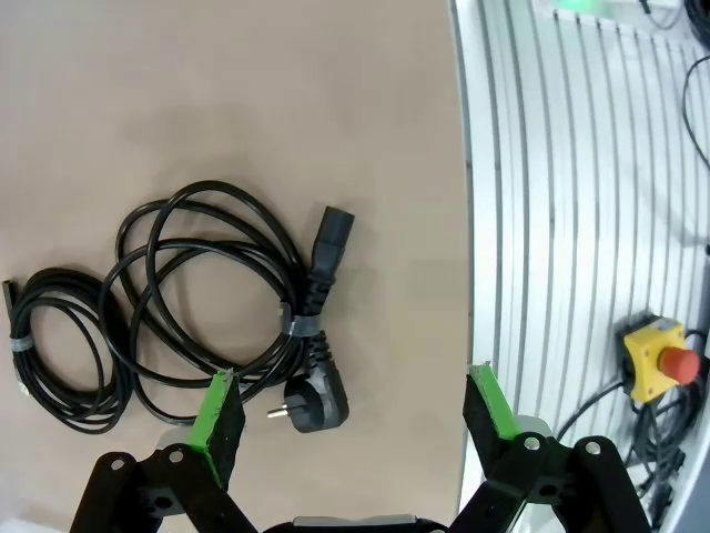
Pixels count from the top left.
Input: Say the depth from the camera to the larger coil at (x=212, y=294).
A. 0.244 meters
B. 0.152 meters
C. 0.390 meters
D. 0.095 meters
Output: A
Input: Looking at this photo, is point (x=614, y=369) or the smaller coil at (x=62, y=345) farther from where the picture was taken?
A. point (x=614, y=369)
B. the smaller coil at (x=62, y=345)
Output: A
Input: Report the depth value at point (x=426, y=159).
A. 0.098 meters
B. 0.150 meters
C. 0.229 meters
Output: C
